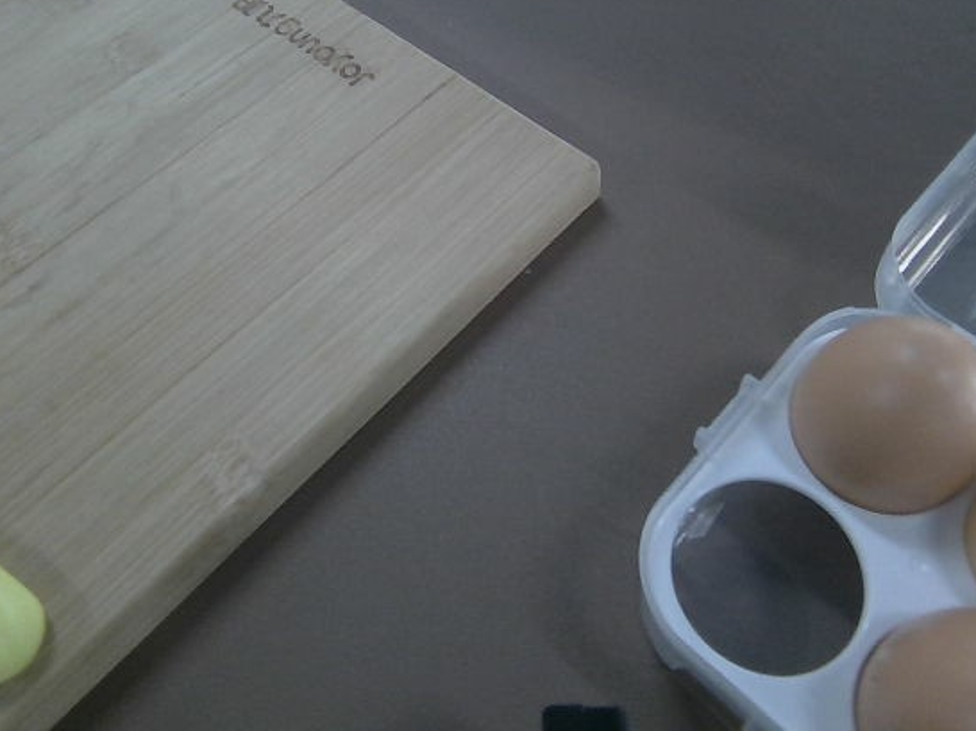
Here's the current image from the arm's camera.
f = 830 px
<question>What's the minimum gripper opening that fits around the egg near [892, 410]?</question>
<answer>2 in</answer>
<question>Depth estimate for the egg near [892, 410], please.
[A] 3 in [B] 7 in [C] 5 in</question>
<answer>[B]</answer>
